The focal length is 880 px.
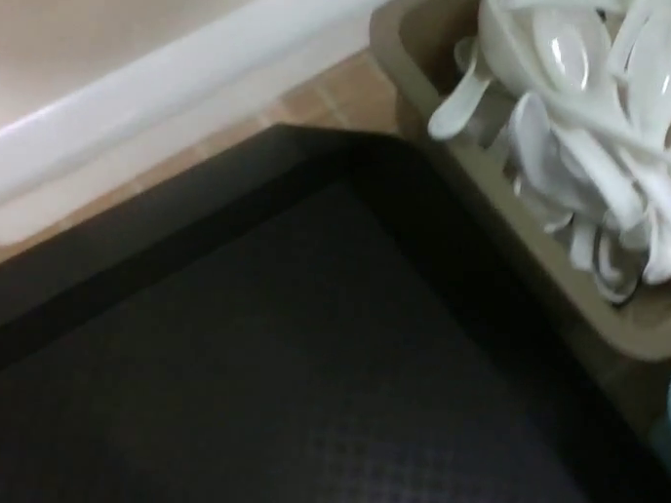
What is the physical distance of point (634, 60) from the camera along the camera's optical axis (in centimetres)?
45.7

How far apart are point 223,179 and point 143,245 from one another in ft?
0.168

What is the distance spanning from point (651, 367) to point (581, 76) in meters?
0.176

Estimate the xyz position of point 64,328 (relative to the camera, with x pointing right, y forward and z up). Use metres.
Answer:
(-0.124, 0.436, -0.036)

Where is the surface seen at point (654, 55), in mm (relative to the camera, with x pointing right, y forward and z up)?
(172, 460, 107)

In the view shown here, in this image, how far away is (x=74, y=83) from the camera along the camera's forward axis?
0.488 m

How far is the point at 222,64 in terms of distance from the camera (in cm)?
34.8

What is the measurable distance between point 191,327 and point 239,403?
44 millimetres

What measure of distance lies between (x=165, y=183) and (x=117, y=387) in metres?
0.099

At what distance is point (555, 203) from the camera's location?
0.454 meters

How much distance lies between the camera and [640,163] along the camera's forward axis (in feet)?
1.410

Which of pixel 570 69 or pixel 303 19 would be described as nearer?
pixel 303 19

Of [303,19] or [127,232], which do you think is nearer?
[303,19]

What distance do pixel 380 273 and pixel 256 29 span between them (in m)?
0.171

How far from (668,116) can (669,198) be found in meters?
0.061

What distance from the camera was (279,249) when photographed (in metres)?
0.475

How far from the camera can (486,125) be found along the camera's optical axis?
48.0 cm

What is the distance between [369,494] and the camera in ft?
1.447

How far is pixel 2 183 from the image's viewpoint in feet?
1.041

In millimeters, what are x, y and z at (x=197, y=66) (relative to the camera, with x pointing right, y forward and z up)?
(-51, 345, 70)
